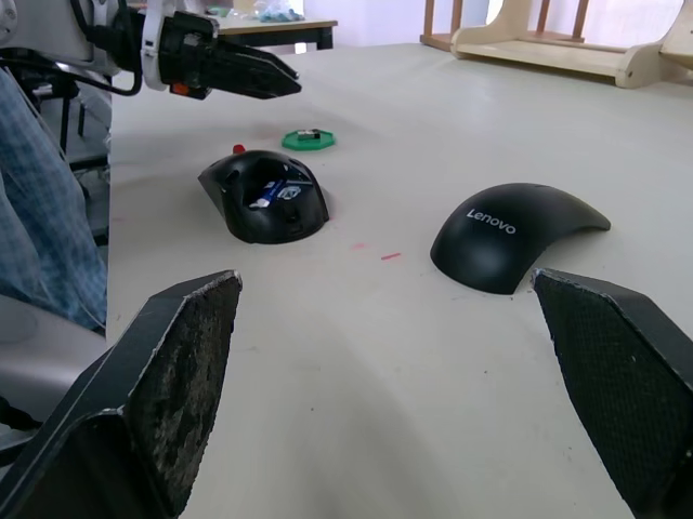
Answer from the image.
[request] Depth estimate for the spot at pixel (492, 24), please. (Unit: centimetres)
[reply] I'd estimate 75.5 cm.
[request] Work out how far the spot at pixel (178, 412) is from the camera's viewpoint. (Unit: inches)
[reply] About 2.6 in.
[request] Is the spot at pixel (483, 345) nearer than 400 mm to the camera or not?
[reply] Yes.
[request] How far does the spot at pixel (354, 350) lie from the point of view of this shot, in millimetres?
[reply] Depth: 170 mm.
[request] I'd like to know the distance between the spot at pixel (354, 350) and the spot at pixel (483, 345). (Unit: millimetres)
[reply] Straight line: 53 mm.
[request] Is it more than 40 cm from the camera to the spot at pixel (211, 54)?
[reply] No.
